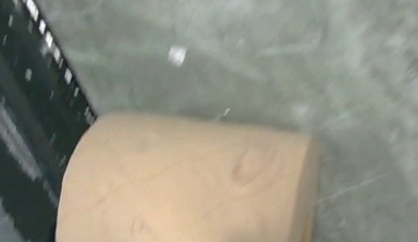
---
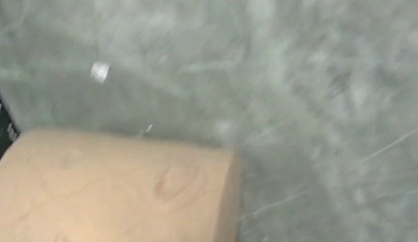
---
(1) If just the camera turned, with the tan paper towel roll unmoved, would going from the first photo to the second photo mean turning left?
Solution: no
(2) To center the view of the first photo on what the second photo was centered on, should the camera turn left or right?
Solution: right
